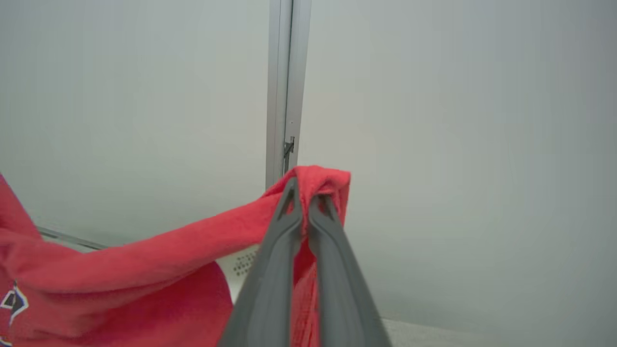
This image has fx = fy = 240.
Operator: Determine whether pixel (427, 55) is positioned farther from the camera than pixel (155, 158).
(1) Yes
(2) No
Robot: 2
Operator: Give me the range from the camera to pixel (362, 70).
(1) 0.756 meters
(2) 0.215 meters
(3) 0.403 meters
Robot: 3
Operator: Which has the larger depth value, pixel (62, 170) or pixel (448, 84)?
(1) pixel (62, 170)
(2) pixel (448, 84)
Robot: 1
Operator: How far apart are pixel (155, 158) and pixel (448, 84) in real space, point to point?
(1) 0.619 meters
(2) 0.360 meters
(3) 1.065 meters
Robot: 1
Operator: Who's closer to the camera, pixel (198, 125) or pixel (154, 223)?
(1) pixel (154, 223)
(2) pixel (198, 125)
Robot: 2
